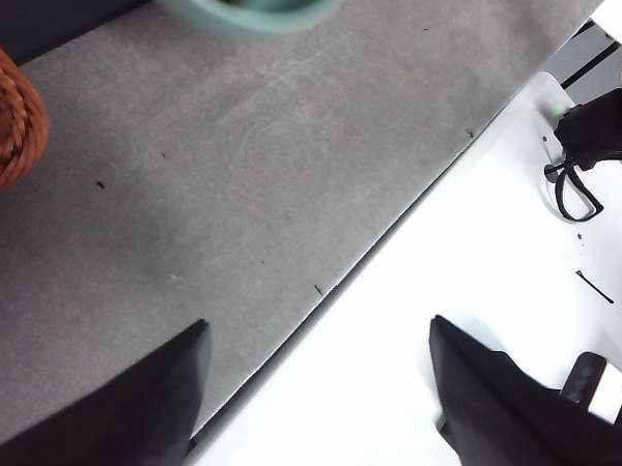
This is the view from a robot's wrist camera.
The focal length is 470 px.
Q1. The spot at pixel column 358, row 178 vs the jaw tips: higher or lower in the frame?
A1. higher

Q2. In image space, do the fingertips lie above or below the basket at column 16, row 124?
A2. below

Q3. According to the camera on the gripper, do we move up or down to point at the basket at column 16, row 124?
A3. up

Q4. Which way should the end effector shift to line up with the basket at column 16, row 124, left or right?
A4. left

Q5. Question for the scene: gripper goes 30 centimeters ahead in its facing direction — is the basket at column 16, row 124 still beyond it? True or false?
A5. false

